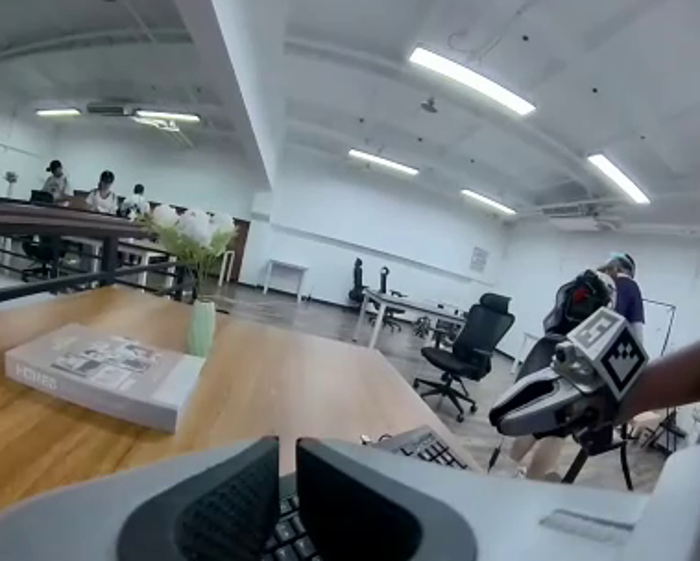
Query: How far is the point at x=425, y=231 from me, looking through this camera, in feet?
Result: roughly 19.7 feet
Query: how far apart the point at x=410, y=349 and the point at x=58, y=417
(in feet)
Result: roughly 14.3 feet
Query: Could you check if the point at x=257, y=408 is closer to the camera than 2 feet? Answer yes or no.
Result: yes
